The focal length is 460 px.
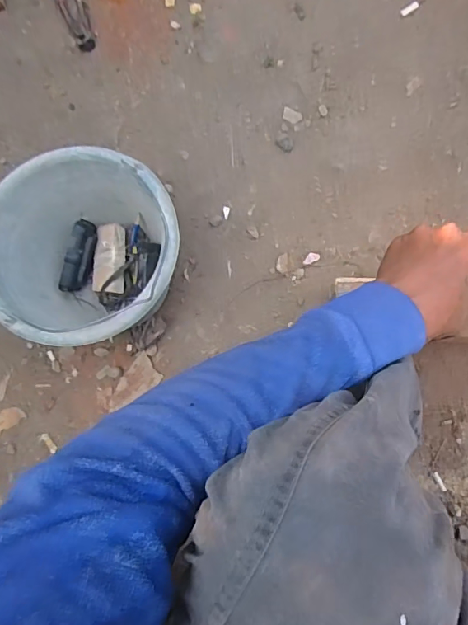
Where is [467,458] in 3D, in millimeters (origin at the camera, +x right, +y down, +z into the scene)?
(339, 211, 631)

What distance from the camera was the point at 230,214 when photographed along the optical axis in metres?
0.744

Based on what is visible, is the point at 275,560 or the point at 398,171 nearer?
the point at 275,560

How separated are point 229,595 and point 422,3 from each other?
839mm

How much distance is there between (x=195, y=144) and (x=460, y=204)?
0.414 m

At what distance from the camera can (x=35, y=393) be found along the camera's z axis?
766mm

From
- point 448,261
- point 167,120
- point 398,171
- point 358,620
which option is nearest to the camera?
point 358,620

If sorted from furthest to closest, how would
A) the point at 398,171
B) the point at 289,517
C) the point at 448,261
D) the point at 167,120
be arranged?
the point at 167,120 > the point at 398,171 > the point at 448,261 > the point at 289,517

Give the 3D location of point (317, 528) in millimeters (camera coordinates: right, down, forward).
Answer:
(33, 86, 175)

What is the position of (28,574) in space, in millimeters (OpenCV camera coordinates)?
(-79, 101, 179)

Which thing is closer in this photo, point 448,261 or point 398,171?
point 448,261

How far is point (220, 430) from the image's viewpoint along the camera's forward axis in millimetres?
255

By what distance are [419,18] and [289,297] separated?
0.461 m

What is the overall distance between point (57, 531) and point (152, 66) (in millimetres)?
762

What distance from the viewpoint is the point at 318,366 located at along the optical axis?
0.305 meters

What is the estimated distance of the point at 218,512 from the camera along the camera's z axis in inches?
7.95

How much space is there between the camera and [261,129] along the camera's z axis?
2.429 feet

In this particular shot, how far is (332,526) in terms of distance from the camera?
175mm

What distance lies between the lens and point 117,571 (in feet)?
0.622

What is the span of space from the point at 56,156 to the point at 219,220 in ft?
0.783

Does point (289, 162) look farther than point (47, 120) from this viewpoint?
No

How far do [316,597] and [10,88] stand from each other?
2.909 ft

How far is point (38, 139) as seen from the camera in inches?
31.96
